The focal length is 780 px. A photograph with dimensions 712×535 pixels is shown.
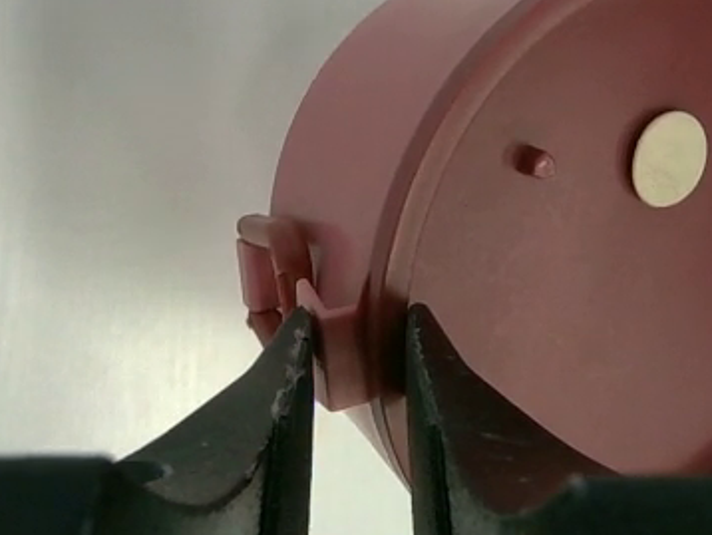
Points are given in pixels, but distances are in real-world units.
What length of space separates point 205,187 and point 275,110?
41mm

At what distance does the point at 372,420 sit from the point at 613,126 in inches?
3.06

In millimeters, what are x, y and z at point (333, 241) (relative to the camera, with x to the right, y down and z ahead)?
(-4, -5, 153)

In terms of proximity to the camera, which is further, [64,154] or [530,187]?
[64,154]

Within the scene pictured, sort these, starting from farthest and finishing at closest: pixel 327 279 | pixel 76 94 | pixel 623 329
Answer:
pixel 76 94 > pixel 623 329 > pixel 327 279

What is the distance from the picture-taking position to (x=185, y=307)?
294 millimetres

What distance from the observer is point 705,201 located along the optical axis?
7.03 inches

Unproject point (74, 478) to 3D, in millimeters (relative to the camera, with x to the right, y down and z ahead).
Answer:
(-13, 9, 35)

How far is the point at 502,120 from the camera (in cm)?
14.9

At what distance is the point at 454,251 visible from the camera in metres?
0.154

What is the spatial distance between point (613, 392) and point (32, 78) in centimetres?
20.4

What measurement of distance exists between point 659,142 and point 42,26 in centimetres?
19.9

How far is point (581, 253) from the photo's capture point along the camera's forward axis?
0.549 ft

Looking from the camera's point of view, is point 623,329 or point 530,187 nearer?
point 530,187

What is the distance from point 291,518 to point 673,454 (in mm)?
142

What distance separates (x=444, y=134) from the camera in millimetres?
132

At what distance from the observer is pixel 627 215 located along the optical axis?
0.169m

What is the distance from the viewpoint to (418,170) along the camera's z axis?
13.2 cm

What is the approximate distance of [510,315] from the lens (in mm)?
165

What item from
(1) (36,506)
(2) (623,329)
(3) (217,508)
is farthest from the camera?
(2) (623,329)

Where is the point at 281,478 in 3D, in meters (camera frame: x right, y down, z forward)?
(-0.007, 0.021, 0.078)

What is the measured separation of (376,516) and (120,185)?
0.603 ft

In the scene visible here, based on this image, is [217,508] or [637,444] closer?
[217,508]
